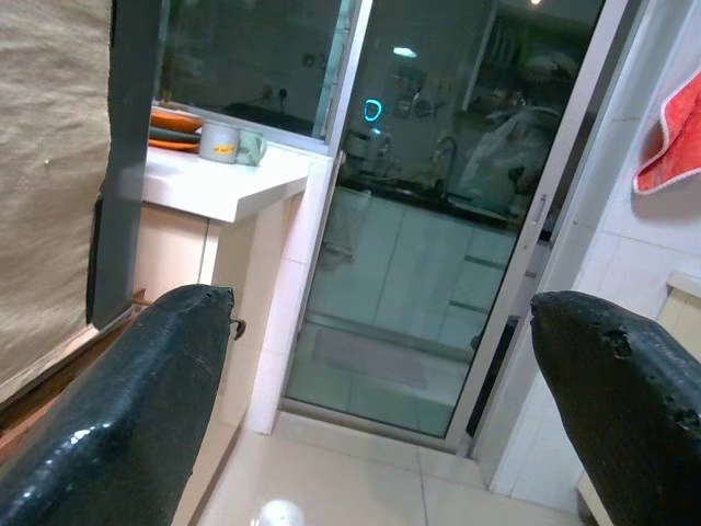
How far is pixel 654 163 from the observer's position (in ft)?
3.197

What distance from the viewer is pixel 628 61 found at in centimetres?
105.7

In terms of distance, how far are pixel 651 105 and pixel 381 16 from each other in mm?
660

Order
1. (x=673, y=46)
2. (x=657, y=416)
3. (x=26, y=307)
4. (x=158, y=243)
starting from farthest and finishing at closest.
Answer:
(x=673, y=46) > (x=158, y=243) > (x=26, y=307) > (x=657, y=416)

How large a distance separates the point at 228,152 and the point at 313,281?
0.500 m

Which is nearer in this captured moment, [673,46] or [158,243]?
[158,243]

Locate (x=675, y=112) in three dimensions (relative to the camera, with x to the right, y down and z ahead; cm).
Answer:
(68.2, -30.9, 92.9)

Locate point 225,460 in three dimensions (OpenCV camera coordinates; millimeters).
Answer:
(-312, 504, 1116)

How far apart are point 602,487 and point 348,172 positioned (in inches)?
46.32

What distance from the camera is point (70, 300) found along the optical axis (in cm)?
38.0

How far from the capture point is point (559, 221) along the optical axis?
1.184 m

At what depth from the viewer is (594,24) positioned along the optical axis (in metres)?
1.084

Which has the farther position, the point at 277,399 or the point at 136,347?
the point at 277,399

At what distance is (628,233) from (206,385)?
1.189m

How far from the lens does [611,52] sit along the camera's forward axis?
1.082 m

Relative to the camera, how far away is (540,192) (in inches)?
46.24

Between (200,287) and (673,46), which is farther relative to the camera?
(673,46)

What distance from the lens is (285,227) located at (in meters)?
1.051

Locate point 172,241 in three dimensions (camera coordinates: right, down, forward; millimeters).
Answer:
(-241, -25, 606)

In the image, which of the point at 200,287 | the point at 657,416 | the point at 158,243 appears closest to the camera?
the point at 657,416

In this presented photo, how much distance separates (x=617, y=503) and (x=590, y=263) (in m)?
1.142

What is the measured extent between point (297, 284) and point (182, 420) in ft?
3.419

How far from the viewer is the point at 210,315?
86 millimetres
